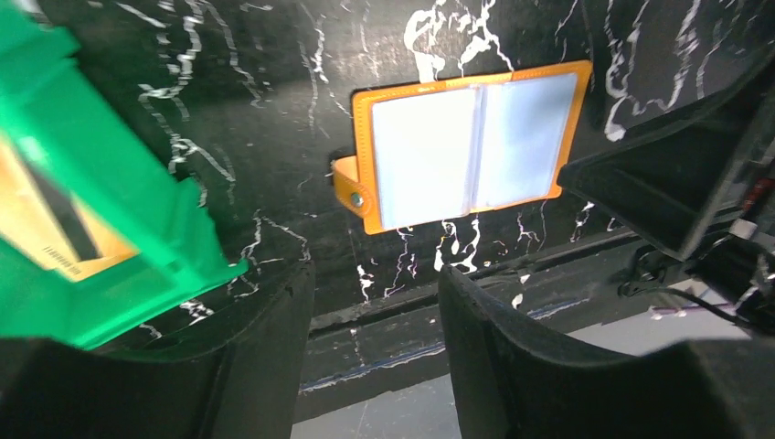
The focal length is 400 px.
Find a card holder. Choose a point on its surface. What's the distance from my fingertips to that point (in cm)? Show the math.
Where the fingertips would meet: pixel (374, 270), depth ≈ 14.9 cm
Card holder: pixel (463, 139), depth ≈ 25.8 cm
Ahead = object depth - fingertip depth = 25.8 - 14.9 = 10.9 cm
Right of the fingertips ≈ 5.7 cm
Down from the fingertips ≈ -7.2 cm
Straight-line distance = √(ahead² + right² + down²) = √(10.9² + 5.7² + (-7.2)²) = 14.3 cm
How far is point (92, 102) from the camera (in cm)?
18.3
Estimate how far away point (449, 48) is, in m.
0.229
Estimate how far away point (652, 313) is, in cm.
48.2
